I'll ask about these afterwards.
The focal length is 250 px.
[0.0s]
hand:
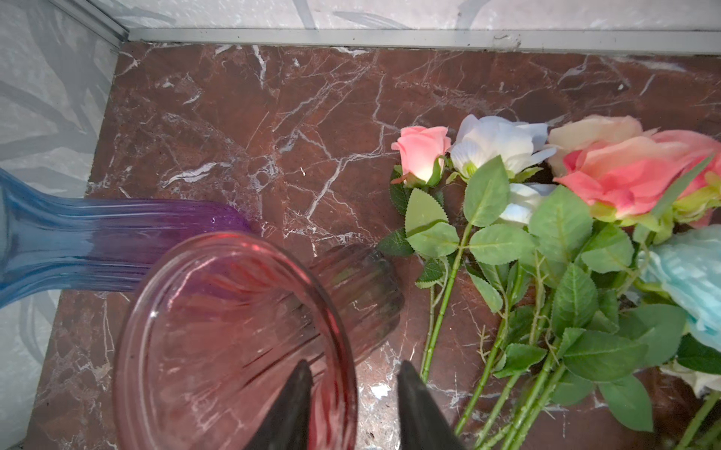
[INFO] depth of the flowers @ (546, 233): 203 mm.
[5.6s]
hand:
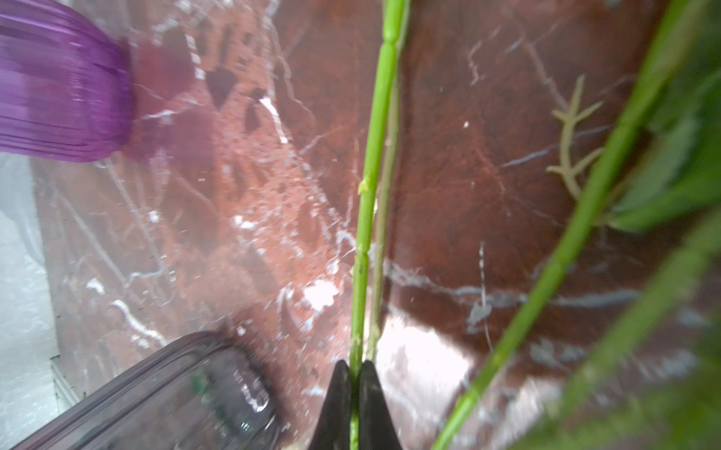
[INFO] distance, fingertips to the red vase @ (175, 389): 107 mm.
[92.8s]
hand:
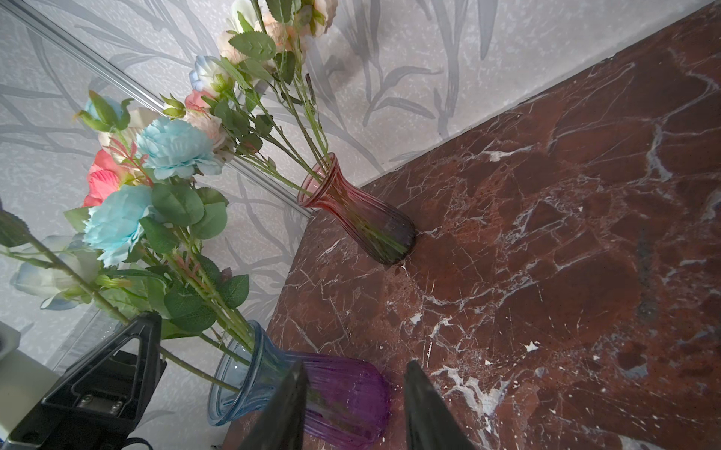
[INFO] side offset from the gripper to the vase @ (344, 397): Left: 6 mm.
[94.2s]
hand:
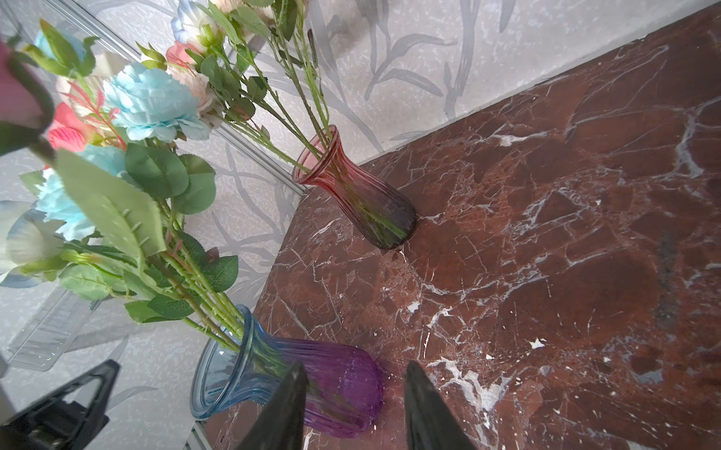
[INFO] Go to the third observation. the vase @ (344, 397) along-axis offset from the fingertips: 141 mm.
